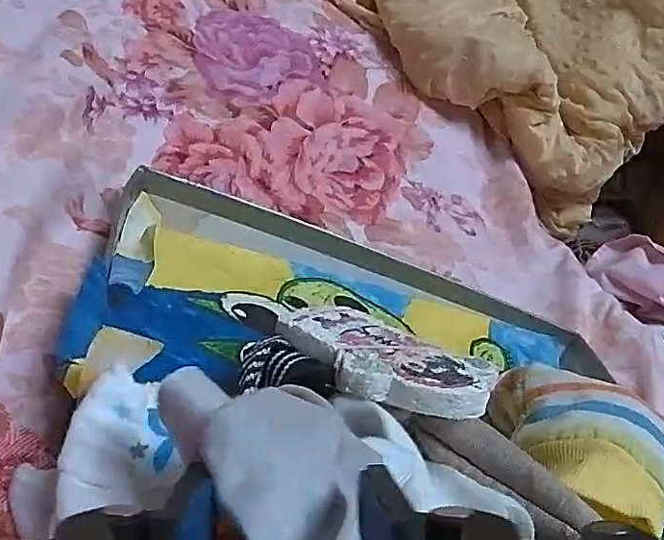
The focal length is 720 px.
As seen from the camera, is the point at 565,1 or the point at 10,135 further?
the point at 565,1

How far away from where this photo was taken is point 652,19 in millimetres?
765

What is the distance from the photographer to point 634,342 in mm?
564

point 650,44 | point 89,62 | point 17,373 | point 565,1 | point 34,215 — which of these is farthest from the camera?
point 565,1

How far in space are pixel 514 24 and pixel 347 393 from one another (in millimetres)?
602

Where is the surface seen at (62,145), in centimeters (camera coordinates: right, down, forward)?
(-15.3, -7.3, 39.0)

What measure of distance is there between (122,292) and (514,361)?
0.31 metres

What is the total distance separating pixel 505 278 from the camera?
0.64 m

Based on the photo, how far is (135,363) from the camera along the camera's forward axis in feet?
0.71

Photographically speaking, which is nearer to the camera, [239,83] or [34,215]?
[34,215]

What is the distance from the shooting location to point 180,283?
0.40 metres

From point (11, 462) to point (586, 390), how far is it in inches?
11.25

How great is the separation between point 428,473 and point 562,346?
29.9cm

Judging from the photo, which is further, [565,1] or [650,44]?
[565,1]

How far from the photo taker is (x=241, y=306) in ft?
1.35

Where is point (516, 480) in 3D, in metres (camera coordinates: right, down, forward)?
(0.081, 0.091, 0.298)

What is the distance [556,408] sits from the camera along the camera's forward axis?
35.2 centimetres

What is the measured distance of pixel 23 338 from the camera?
0.832 feet

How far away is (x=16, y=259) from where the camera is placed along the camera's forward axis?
27.9cm

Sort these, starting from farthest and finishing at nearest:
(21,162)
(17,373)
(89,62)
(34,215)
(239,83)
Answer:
(239,83) > (89,62) > (21,162) > (34,215) > (17,373)

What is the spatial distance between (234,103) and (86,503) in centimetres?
43.3

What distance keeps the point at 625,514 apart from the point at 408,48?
1.705ft

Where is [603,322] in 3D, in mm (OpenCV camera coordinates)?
(240, 44, 603)
